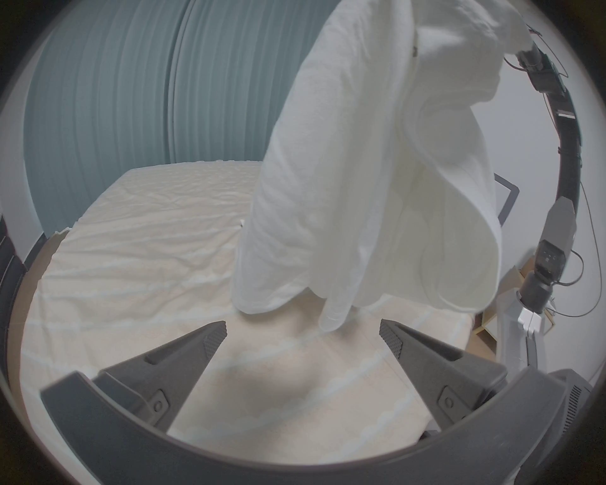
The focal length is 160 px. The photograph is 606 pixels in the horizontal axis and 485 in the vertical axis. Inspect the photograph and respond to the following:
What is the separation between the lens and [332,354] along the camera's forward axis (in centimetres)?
19.6

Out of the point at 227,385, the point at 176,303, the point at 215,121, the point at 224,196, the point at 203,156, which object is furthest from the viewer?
the point at 203,156

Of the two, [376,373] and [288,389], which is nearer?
[288,389]

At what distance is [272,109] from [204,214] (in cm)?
133.6

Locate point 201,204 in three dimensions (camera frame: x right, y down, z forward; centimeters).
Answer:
(-31.5, -11.9, 45.8)

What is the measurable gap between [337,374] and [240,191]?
0.623 m

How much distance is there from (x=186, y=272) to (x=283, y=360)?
8.69 inches

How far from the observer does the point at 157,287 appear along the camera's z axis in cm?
21.4

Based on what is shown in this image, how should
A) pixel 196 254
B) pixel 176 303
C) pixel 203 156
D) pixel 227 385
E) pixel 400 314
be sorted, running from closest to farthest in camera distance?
pixel 227 385, pixel 176 303, pixel 400 314, pixel 196 254, pixel 203 156

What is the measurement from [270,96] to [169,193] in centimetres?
125.8

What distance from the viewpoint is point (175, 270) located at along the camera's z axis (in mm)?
252

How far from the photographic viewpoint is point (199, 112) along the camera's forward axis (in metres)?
0.905

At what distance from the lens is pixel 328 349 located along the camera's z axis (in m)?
0.201

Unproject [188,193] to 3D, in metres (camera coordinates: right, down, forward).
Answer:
(-0.418, -0.182, 0.514)

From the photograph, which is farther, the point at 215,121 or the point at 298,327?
the point at 215,121

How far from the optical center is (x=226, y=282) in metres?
0.257

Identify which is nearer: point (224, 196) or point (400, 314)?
point (400, 314)

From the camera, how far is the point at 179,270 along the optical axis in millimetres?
254

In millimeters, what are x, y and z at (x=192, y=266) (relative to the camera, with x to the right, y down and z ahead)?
(-205, 44, 268)

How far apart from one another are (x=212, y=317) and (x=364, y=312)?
0.243 m

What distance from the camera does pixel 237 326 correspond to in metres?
0.203

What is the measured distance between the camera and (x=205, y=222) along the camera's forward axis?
387 mm

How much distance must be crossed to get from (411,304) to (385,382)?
0.569ft
